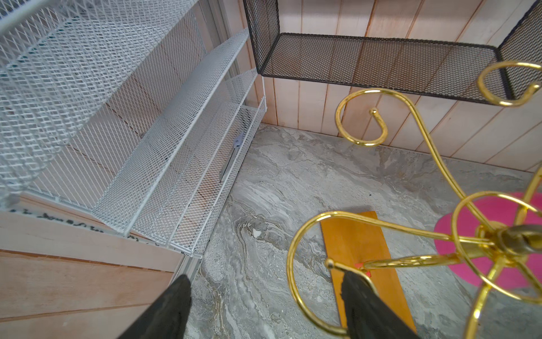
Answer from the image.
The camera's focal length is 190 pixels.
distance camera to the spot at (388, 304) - 33.8 cm
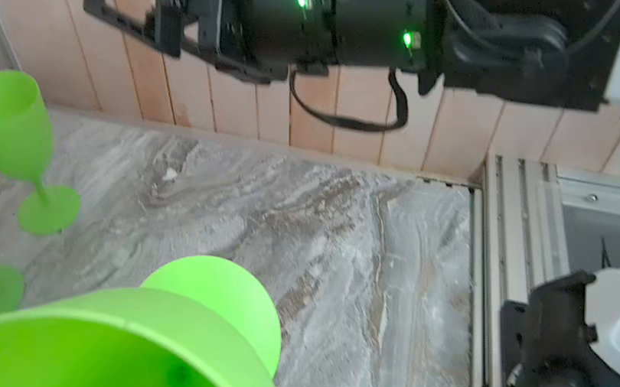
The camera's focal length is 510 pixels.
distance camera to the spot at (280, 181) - 67.4 cm
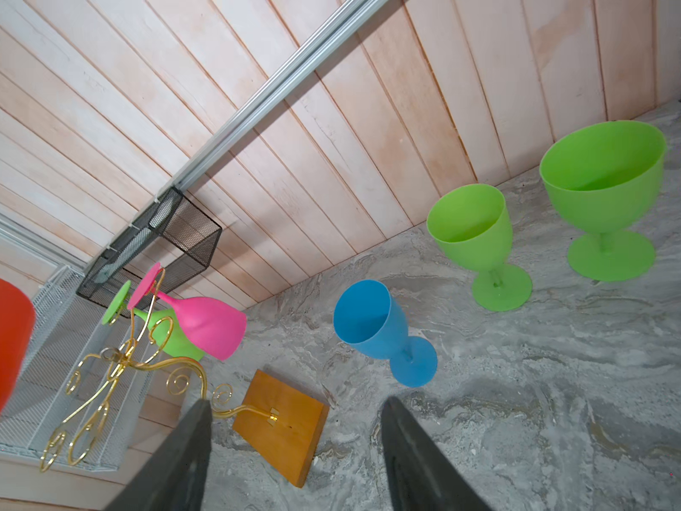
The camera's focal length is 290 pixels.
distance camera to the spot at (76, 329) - 64.8 cm
